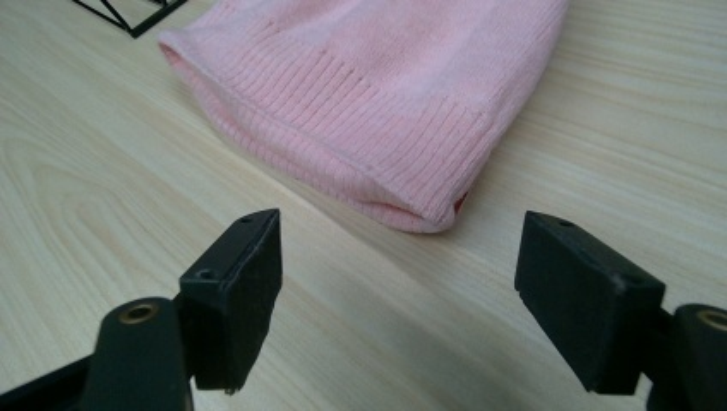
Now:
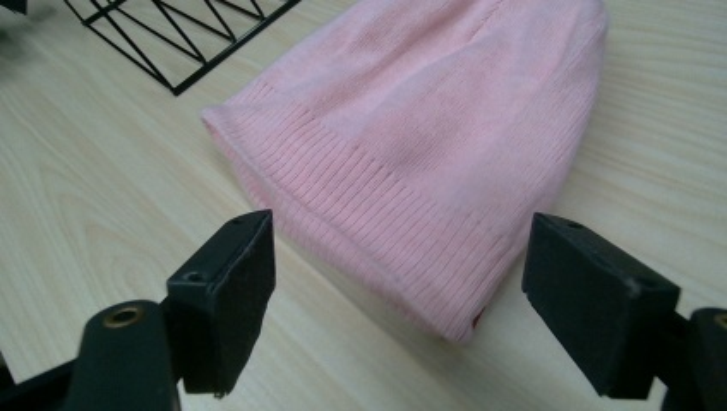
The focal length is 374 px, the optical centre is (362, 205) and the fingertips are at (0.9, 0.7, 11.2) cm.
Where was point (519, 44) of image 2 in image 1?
out of view
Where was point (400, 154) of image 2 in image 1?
[371, 58]
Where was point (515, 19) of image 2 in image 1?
out of view
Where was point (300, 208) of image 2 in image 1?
[266, 116]
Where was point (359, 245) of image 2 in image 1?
[329, 145]
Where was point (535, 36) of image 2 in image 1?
out of view
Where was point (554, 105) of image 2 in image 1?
out of view
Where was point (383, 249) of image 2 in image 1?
[355, 146]
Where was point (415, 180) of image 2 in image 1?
[389, 84]
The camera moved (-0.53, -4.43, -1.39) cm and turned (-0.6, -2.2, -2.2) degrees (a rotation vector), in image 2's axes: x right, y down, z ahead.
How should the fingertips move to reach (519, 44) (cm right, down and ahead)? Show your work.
Match in image 1: out of view, so can't triangulate
Estimated depth ≈ 19.3 cm
Right of the camera = (x - centre x) × depth / focal length = (519 - 362) × 19.3 / 374 = 8.1 cm
Down from the camera = (y - centre y) × depth / focal length = (44 - 205) × 19.3 / 374 = -8.3 cm
From the fingertips = (right, down, depth) - fingertips = (8.1, -8.3, 19.3) - (0.9, 0.7, 11.2) = (7.2, -9.0, 8.1) cm
Between the fingers? no
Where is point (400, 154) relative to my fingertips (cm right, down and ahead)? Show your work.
Match in image 1: (371, 58)
Lens distortion: small
With the camera's turn undone = (371, 58) rotated by (0.6, 2.2, 2.2) degrees = (391, 54)
Disparity in y = 54 - 154 = -100 px
Pixels from centre = 54 - 205 = -151 px
Depth = (focal length × move down - pixels from centre × move ahead) / disparity = (374 × (-4.43) - (-151) × (-1.39)) / (-100) = (-1656.82 - 209.89) / (-100) = -1866.71 / (-100) = 18.7 cm
Right of the camera = (x - centre x) × depth / focal length = (400 - 362) × 18.7 / 374 = 1.9 cm
Down from the camera = (y - centre y) × depth / focal length = (154 - 205) × 18.7 / 374 = -2.5 cm
From the fingertips = (right, down, depth) - fingertips = (1.9, -2.5, 18.7) - (0.9, 0.7, 11.2) = (1.0, -3.2, 7.5) cm
Between the fingers? no
